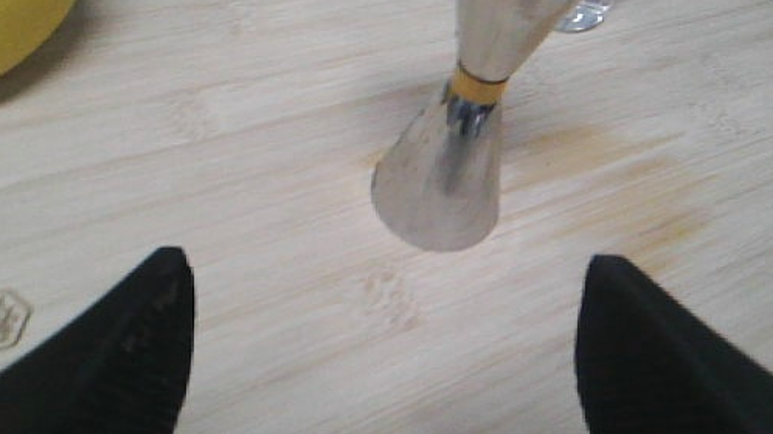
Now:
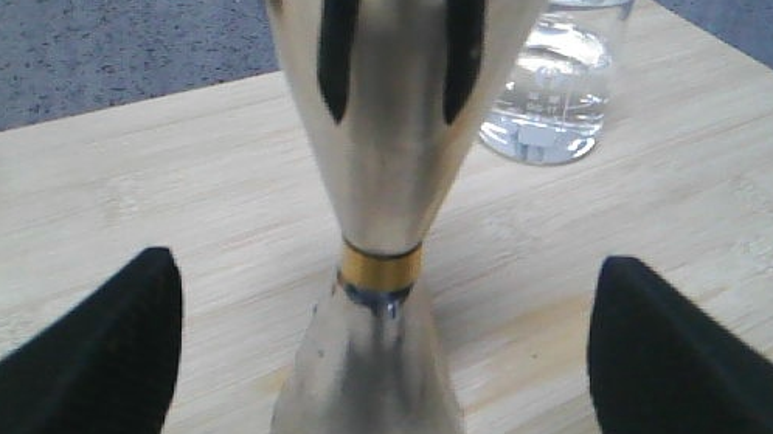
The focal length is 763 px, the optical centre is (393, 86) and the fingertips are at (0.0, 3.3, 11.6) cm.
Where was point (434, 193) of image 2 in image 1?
[530, 48]
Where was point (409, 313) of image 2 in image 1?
[489, 122]
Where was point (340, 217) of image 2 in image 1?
[464, 52]
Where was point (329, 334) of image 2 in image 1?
[434, 128]
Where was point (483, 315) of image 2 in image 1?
[514, 133]
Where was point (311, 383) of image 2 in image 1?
[414, 160]
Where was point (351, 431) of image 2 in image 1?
[439, 193]
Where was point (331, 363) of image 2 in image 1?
[433, 148]
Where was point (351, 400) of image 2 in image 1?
[443, 173]
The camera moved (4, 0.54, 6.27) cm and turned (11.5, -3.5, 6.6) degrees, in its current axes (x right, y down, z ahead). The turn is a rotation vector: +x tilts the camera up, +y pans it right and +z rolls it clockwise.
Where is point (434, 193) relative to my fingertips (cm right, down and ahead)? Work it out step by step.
Match in image 1: (530, 48)
Lens distortion: small
Corrected for the turn = (530, 48) rotated by (-11.5, 3.5, -6.6) degrees = (584, 184)
Disparity in x = 584 - 434 = 150 px
Pixels from centre = 584 - 393 = 191 px
Depth = (focal length × move right - pixels from centre × move ahead) / disparity = (763 × 4 - 191 × 6.27) / 150 = (3052 - 1197.57) / 150 = 1854.43 / 150 = 12.4 cm
Right of the camera = (x - centre x) × depth / focal length = (434 - 393) × 12.4 / 763 = 0.7 cm
Down from the camera = (y - centre y) × depth / focal length = (193 - 86) × 12.4 / 763 = 1.7 cm
From the fingertips = (right, down, depth) - fingertips = (0.7, 1.7, 12.4) - (0.0, 3.3, 11.6) = (0.7, -1.6, 0.8) cm
Would the fingertips close on that exact spot? maybe
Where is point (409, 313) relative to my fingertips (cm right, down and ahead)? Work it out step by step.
Match in image 1: (489, 122)
Lens distortion: small
Corrected for the turn = (489, 122) rotated by (-11.5, 3.5, -6.6) degrees = (553, 265)
Disparity in x = 553 - 409 = 144 px
Pixels from centre = 553 - 393 = 160 px
Depth = (focal length × move right - pixels from centre × move ahead) / disparity = (763 × 4 - 160 × 6.27) / 144 = (3052 - 1003.2) / 144 = 2048.8 / 144 = 14.2 cm
Right of the camera = (x - centre x) × depth / focal length = (409 - 393) × 14.2 / 763 = 0.3 cm
Down from the camera = (y - centre y) × depth / focal length = (313 - 86) × 14.2 / 763 = 4.2 cm
From the fingertips = (right, down, depth) - fingertips = (0.3, 4.2, 14.2) - (0.0, 3.3, 11.6) = (0.3, 0.9, 2.6) cm
Would the fingertips close on that exact spot? no
